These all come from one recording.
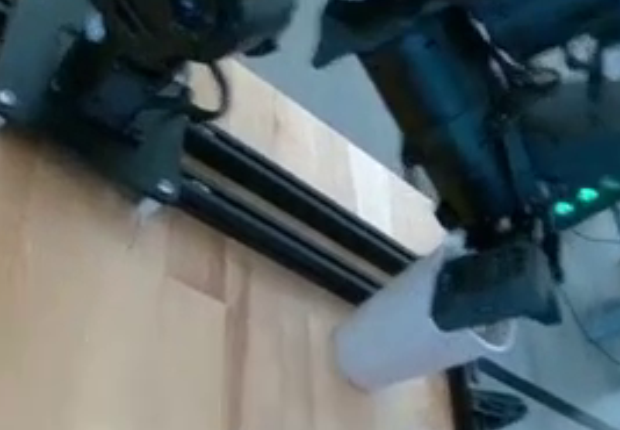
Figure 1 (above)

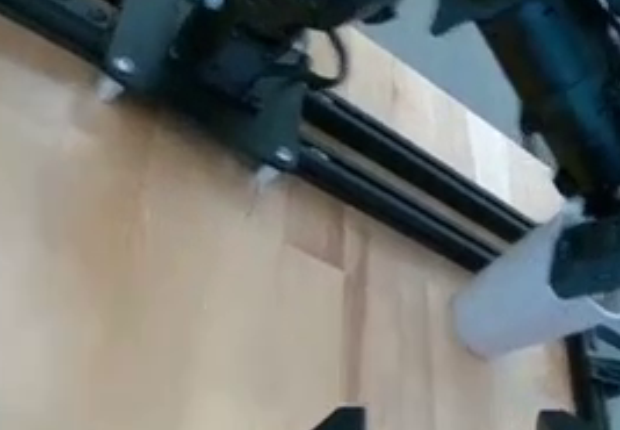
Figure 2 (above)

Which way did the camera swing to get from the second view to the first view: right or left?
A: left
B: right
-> B: right
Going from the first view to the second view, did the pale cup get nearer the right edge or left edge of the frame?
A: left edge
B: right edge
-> B: right edge
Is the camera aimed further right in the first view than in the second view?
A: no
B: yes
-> B: yes
